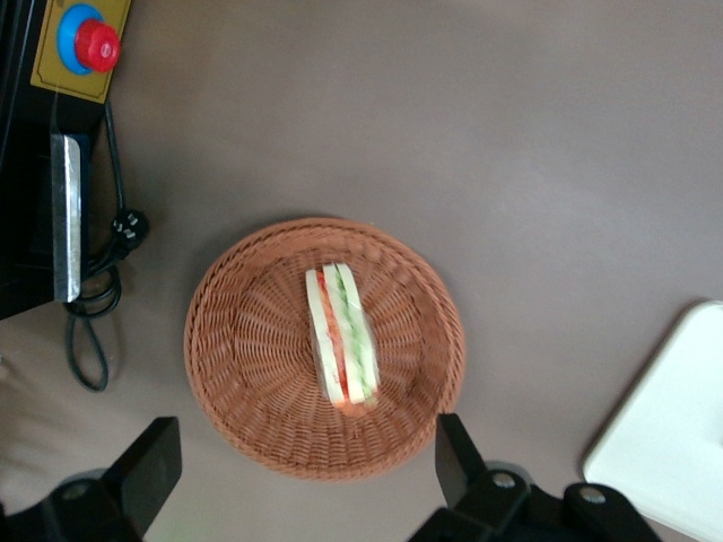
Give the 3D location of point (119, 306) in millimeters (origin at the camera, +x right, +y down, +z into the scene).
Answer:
(-286, 34, 507)

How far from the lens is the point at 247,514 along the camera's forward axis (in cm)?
56.5

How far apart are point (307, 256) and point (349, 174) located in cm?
9.8

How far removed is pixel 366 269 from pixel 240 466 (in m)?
0.305

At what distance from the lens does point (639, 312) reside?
0.485 meters

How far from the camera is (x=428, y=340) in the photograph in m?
0.481

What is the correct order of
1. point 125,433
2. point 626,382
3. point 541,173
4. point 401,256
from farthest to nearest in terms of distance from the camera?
point 125,433, point 626,382, point 541,173, point 401,256

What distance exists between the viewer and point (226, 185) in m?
0.471

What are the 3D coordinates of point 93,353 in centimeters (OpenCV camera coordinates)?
(-32.6, 9.2, 52.2)

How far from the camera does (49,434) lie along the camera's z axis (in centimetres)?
54.9

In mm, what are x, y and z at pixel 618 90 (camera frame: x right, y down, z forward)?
(254, -186, 435)

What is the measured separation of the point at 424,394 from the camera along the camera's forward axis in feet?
1.581

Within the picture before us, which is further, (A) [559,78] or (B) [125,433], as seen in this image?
(B) [125,433]

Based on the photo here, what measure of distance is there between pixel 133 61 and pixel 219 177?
5.60 inches

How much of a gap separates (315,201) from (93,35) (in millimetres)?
239

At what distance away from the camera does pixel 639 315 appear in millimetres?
486

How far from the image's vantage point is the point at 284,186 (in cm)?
46.9

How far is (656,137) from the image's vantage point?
1.454 feet

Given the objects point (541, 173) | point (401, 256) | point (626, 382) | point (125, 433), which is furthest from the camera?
point (125, 433)

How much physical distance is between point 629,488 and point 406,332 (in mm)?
345

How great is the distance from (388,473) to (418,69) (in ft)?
1.533

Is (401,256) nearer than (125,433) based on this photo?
Yes

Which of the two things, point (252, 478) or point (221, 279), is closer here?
point (221, 279)
